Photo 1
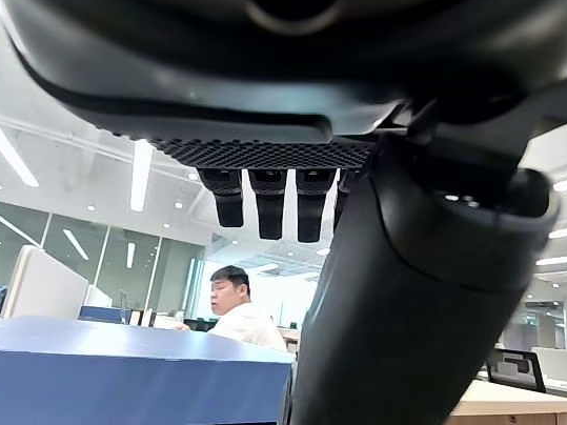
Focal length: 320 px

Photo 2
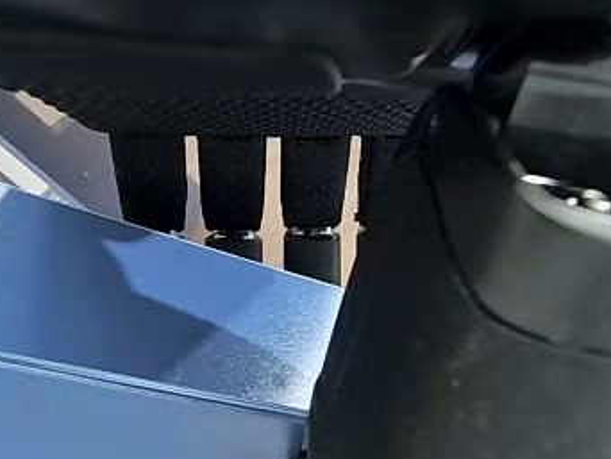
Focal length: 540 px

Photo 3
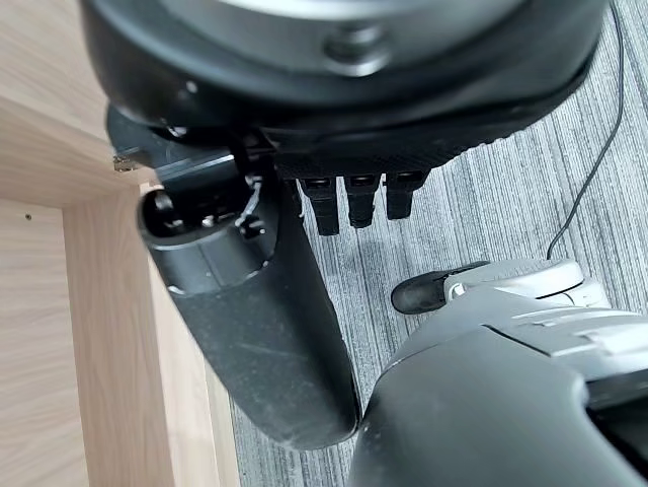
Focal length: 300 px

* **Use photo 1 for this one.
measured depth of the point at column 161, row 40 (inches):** 2.0
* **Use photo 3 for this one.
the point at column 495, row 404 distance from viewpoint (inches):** 3.5
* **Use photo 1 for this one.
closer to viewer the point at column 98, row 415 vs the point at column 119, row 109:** point at column 119, row 109
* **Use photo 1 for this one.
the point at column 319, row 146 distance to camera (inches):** 3.2
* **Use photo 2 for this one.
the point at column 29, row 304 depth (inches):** 3.6
